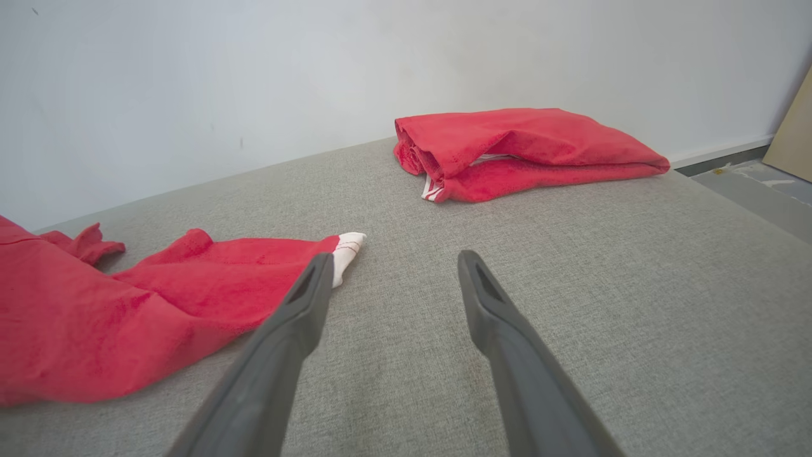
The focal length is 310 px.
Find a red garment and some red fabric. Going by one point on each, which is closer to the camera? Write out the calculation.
Red garment: at (489, 154), depth: about 27.3 cm
Red fabric: at (99, 331), depth: about 17.0 cm
Compare the depths: 17.0 < 27.3
Closer: red fabric
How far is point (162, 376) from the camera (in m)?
0.172
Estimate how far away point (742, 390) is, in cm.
13.1
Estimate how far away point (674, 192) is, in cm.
24.8
